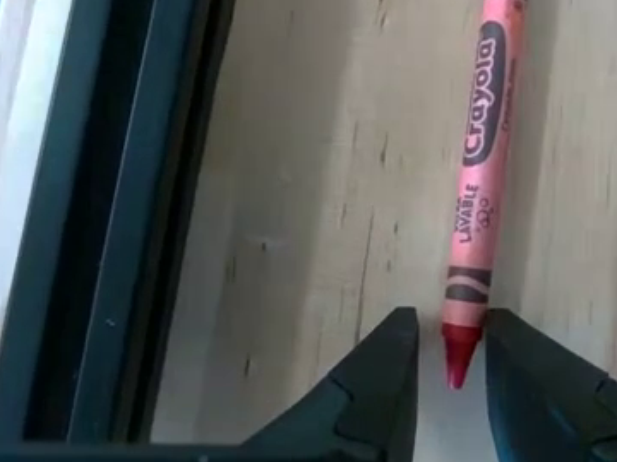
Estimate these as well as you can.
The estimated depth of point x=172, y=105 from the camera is 10.0 centimeters.
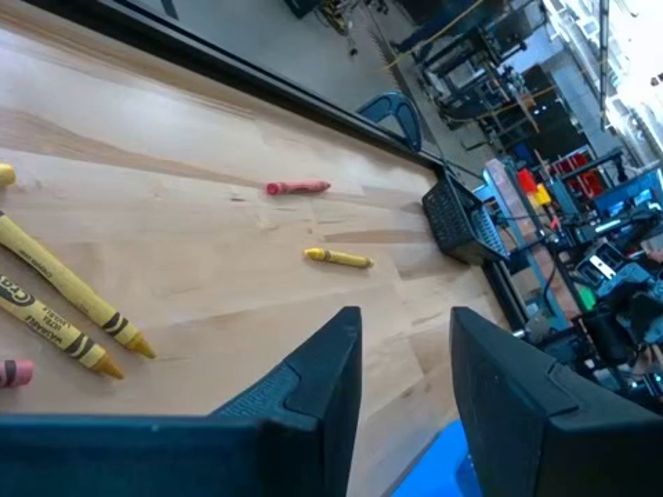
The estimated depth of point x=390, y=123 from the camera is 74.7 centimeters.
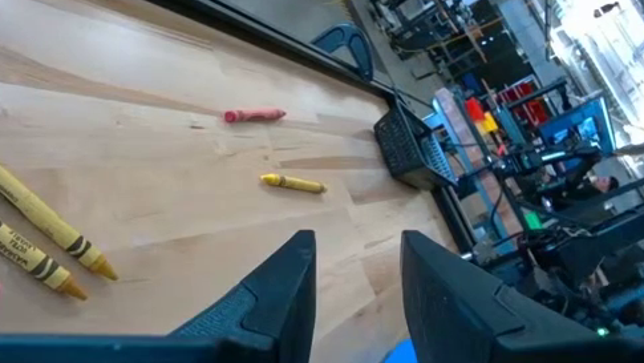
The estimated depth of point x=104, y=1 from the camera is 28.3 centimeters.
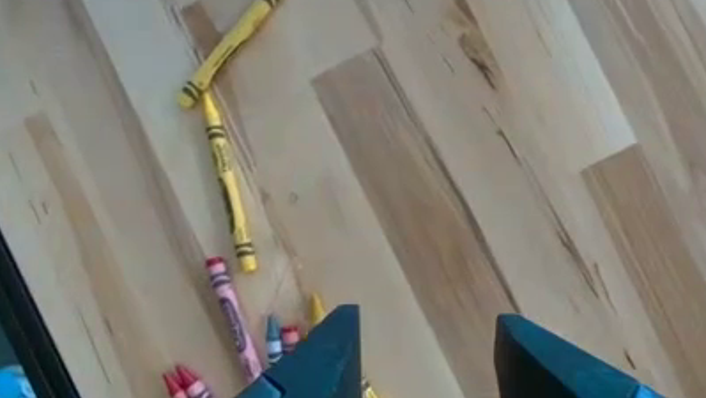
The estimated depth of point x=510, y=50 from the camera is 28.8 centimeters.
